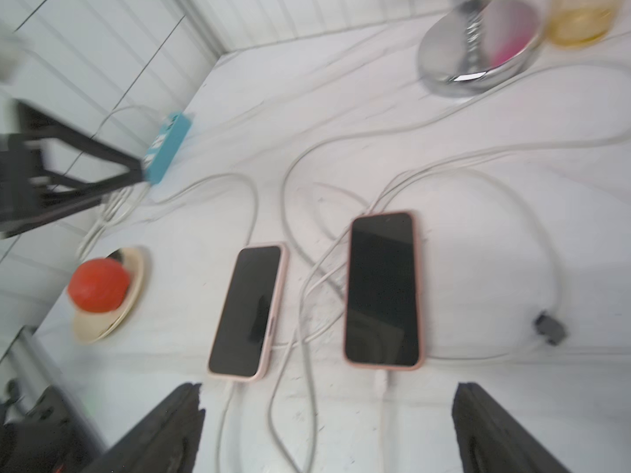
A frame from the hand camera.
The phone seen at column 240, row 355 is located 0.275 meters from the end effector's fingertips.
The axial distance from the jaws to the pale pink case seen at column 281, row 245 is 0.272 meters.
The lateral move that lines the hand up with the pale pink case seen at column 281, row 245 is 0.070 meters left.
